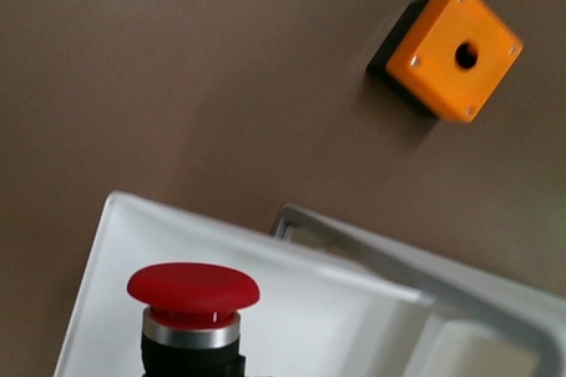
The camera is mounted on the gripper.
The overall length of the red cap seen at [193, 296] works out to 36 mm.
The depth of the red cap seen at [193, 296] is 132 mm.
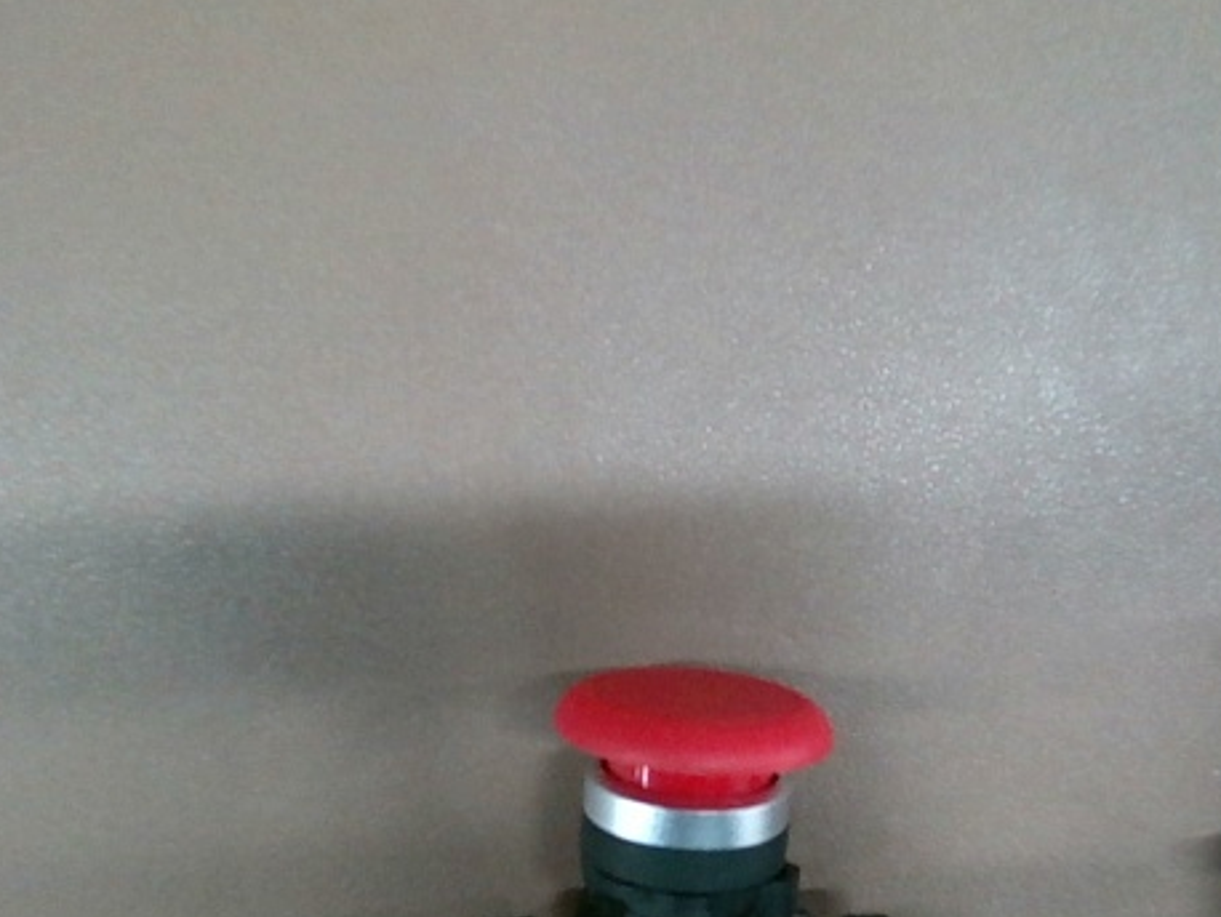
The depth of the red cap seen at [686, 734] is 132 mm.
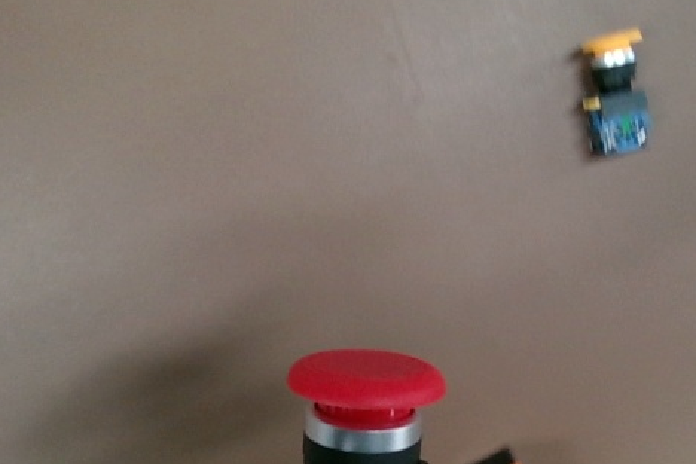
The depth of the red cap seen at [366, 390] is 132 mm.
